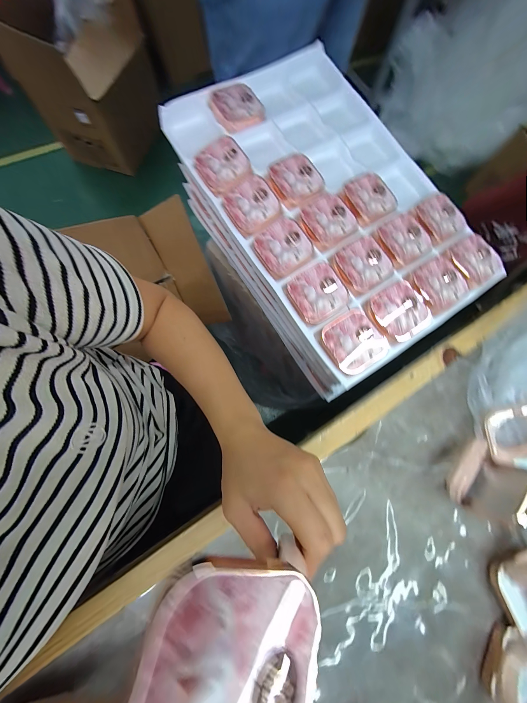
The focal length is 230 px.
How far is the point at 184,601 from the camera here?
0.093 metres

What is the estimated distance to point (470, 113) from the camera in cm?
115.9

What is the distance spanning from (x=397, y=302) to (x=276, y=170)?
28.1 cm

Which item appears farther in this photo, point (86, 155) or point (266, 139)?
point (86, 155)

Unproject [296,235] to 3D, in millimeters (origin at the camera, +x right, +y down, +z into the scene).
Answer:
(51, -176, 353)

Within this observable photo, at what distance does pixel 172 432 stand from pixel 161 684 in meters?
0.288

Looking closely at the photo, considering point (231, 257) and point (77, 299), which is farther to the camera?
point (231, 257)

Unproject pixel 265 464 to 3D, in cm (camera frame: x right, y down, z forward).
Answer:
(0.2, 8.5, 17.7)

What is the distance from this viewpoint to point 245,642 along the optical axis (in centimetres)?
9.8

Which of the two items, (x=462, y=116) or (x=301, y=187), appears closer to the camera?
(x=301, y=187)

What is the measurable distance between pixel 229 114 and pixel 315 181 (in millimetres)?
190

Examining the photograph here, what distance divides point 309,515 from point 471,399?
35.4 centimetres

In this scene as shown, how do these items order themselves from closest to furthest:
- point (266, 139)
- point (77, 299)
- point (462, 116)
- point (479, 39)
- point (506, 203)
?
point (77, 299)
point (266, 139)
point (506, 203)
point (479, 39)
point (462, 116)

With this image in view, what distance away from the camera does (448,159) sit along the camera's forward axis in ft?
4.086

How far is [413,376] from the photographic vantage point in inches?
13.10

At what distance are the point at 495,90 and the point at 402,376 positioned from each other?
5.682 feet

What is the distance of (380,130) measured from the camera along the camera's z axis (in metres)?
0.420

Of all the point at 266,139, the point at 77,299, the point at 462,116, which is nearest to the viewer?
the point at 77,299

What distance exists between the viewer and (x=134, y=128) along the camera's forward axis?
1.006 m

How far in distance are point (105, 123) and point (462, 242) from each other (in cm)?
139.0

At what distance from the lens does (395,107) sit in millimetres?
1245

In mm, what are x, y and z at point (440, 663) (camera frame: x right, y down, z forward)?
(221, 387, 282)

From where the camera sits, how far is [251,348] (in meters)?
0.825
